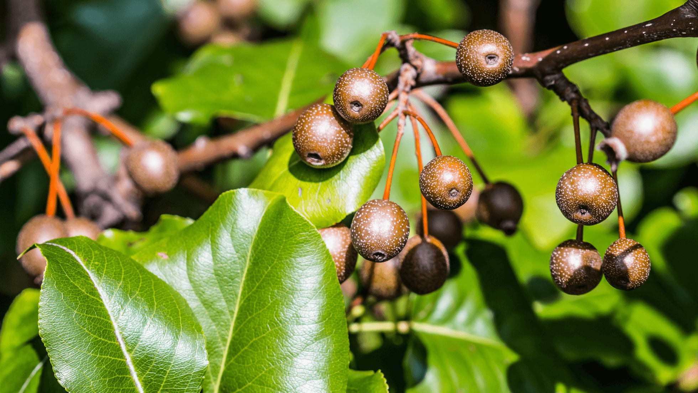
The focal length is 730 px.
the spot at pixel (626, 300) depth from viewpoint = 0.158 m.
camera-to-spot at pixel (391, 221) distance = 0.100 m.
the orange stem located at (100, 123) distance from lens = 0.137 m.
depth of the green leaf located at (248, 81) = 0.161 m.
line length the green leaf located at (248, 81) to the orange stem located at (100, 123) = 0.036 m.
